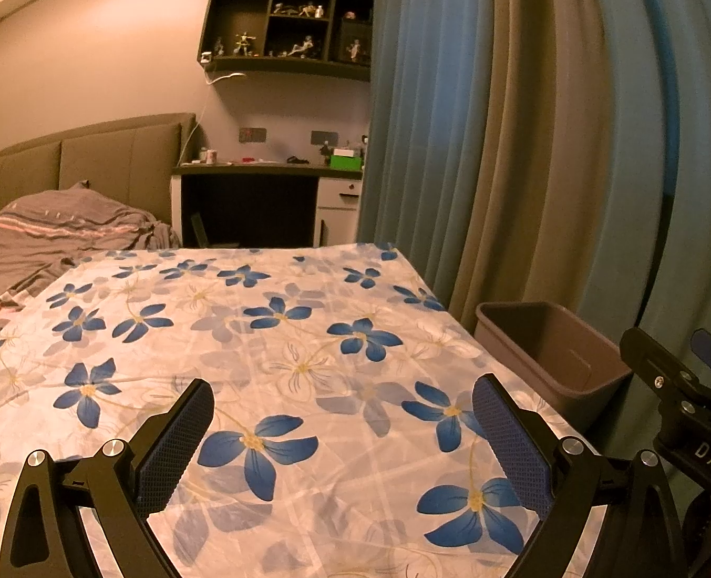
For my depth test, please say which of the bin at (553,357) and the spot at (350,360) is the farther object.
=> the bin at (553,357)
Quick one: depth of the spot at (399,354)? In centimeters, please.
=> about 41.0 centimeters
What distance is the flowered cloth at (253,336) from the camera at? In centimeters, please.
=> about 40.4 centimeters
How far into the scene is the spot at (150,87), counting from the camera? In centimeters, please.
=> about 140.1 centimeters
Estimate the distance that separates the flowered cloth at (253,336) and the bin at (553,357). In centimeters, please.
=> about 53.8 centimeters
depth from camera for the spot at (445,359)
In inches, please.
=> about 16.1 inches
